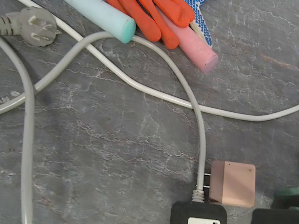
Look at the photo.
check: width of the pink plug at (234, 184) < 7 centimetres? yes
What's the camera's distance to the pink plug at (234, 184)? 23.7 centimetres
